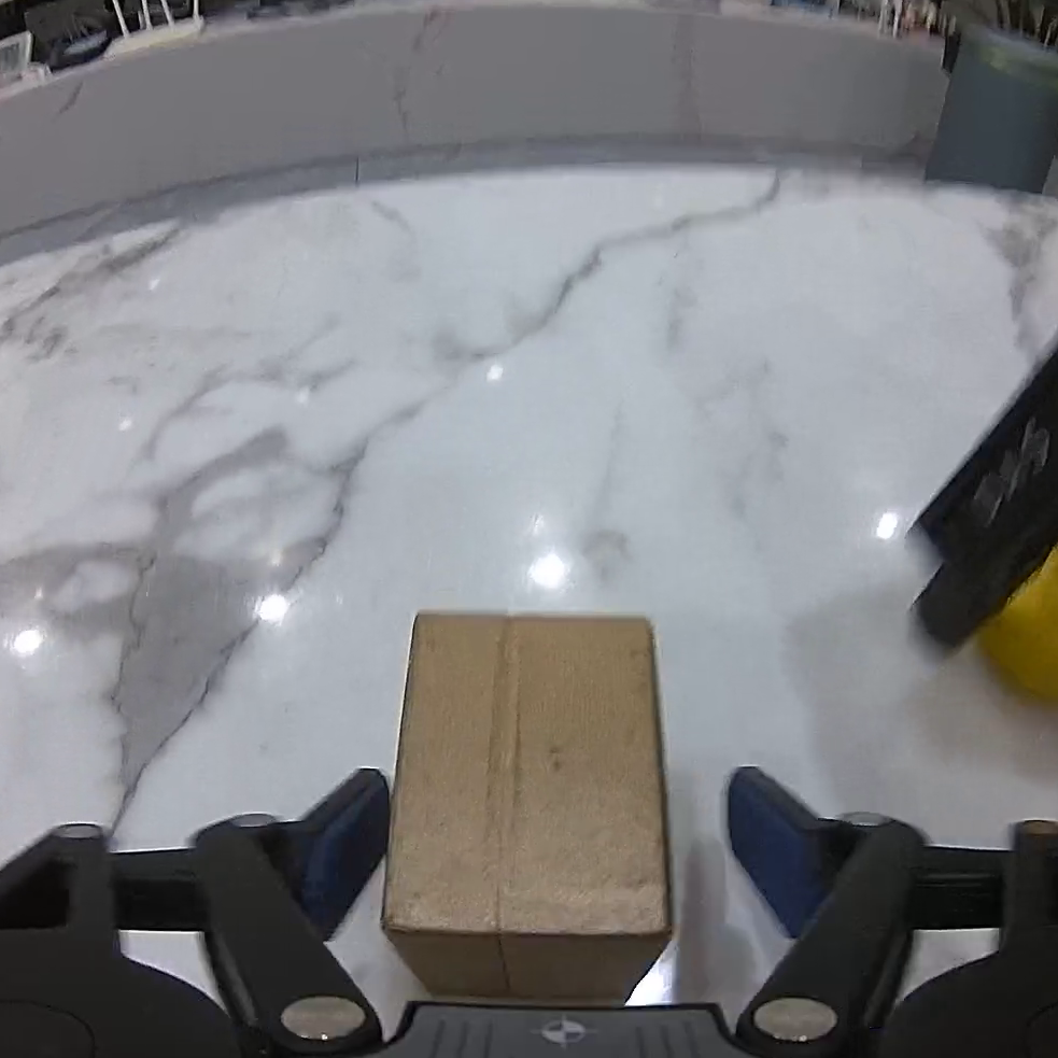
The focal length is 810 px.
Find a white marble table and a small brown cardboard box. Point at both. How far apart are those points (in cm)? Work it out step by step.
White marble table: pixel (346, 412), depth ≈ 25.7 cm
Small brown cardboard box: pixel (529, 789), depth ≈ 11.5 cm
Offset across the image ≈ 11.3 cm
Depth offset = 25.7 − 11.5 = 14.2 cm
Straight-line distance = √(offset across the image² + depth offset²) = √(11.3² + 14.2²) = 18.1 cm
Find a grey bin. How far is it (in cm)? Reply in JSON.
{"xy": [1002, 111], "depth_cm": 103.3}
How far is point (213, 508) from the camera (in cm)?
22.9
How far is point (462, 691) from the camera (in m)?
0.126
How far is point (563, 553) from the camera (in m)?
0.222
